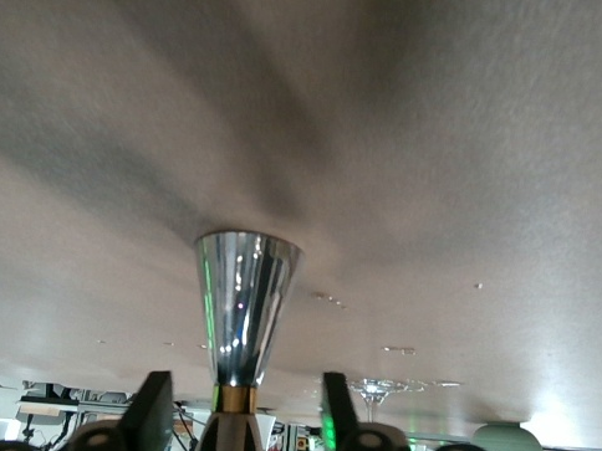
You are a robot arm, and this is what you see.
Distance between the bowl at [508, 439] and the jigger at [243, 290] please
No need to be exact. about 36 inches
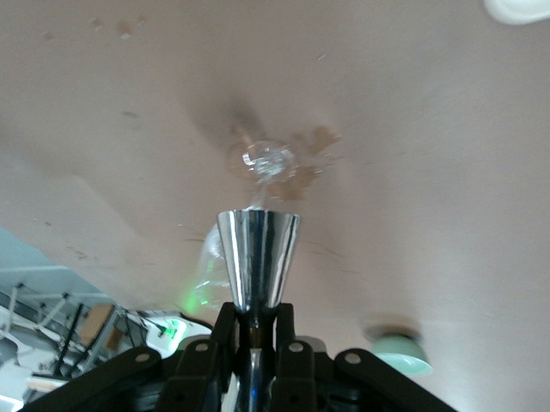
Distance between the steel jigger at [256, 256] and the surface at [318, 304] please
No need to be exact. about 24 inches
